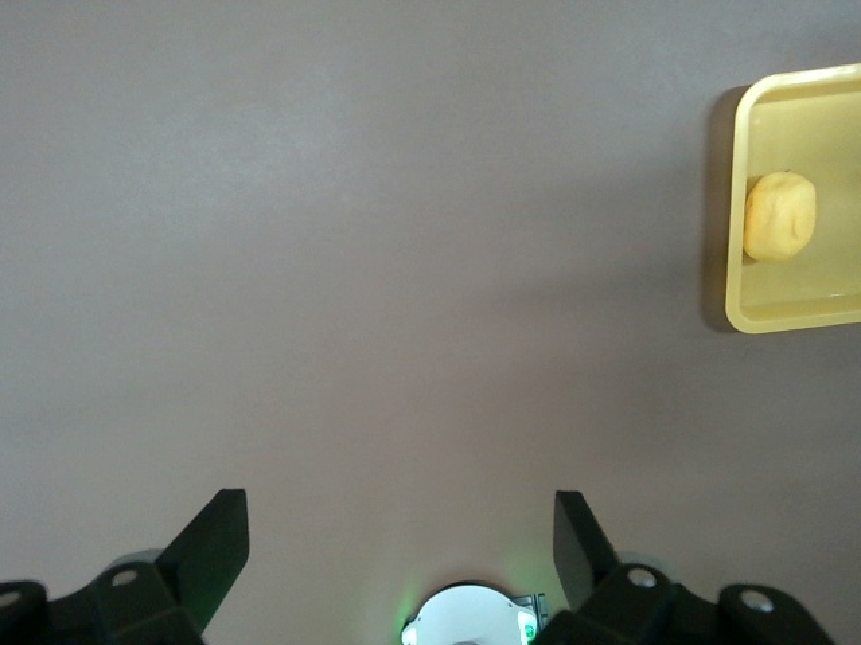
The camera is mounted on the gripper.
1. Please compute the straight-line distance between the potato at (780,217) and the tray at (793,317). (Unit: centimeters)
12.5
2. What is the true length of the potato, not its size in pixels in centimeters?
9.0
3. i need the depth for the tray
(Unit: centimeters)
57.5
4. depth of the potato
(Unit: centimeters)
52.0
